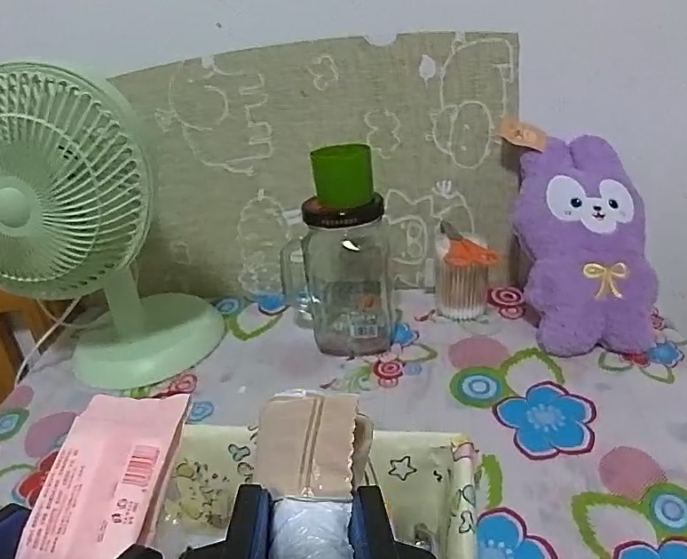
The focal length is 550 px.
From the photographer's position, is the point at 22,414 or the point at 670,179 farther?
the point at 670,179

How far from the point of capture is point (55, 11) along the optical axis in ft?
1.70

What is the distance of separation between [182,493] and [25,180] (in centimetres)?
26.2

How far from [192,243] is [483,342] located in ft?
1.16

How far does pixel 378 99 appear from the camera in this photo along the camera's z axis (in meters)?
0.55

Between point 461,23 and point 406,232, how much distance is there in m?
0.24

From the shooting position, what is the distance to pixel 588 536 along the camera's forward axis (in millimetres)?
294

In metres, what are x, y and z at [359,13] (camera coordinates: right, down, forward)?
(0.020, -0.273, 0.514)

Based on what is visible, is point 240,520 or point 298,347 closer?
point 240,520

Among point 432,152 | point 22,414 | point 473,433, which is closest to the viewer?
point 473,433

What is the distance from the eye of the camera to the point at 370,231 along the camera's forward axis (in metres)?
0.47

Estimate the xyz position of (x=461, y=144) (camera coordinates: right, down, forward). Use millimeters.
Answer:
(126, -146, 563)

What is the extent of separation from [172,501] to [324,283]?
9.39 inches

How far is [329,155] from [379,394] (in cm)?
20.4

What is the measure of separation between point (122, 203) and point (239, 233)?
0.23m

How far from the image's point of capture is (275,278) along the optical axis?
25.47 inches

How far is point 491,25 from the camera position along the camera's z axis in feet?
1.66

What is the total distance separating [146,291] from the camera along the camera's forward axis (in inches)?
26.33

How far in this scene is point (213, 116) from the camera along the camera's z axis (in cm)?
57.0

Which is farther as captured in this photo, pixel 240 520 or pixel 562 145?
pixel 562 145

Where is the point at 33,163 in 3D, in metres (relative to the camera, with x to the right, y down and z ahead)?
(-0.229, -0.096, 0.358)

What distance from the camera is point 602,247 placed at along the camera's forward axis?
462mm

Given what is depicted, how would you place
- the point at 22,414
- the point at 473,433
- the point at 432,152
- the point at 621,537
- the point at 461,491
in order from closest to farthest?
the point at 461,491 < the point at 621,537 < the point at 473,433 < the point at 22,414 < the point at 432,152
